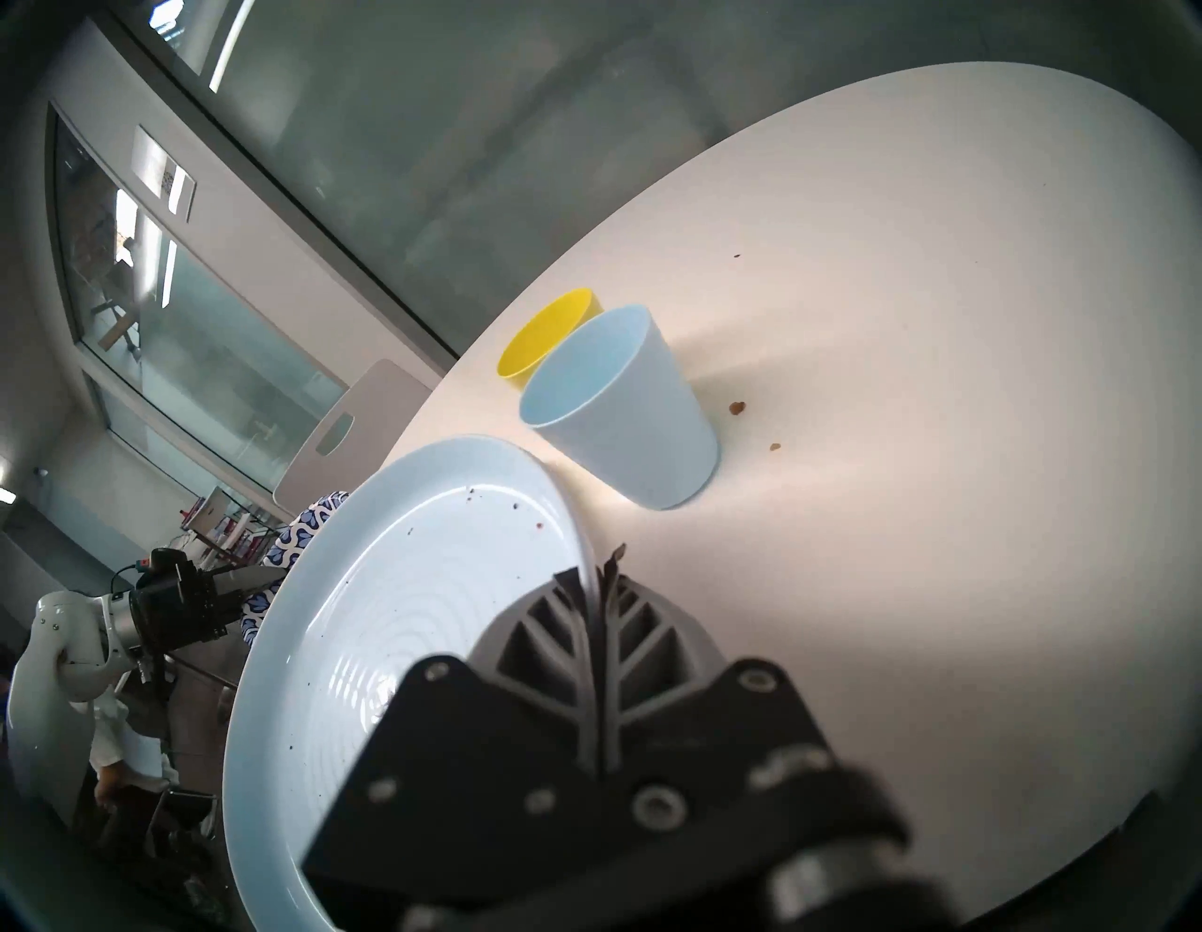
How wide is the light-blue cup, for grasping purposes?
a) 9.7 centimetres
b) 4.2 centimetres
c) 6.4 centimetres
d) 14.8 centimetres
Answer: c) 6.4 centimetres
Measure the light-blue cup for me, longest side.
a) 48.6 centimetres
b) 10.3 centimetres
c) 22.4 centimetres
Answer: b) 10.3 centimetres
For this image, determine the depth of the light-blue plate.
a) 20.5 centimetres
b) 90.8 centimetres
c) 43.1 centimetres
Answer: a) 20.5 centimetres
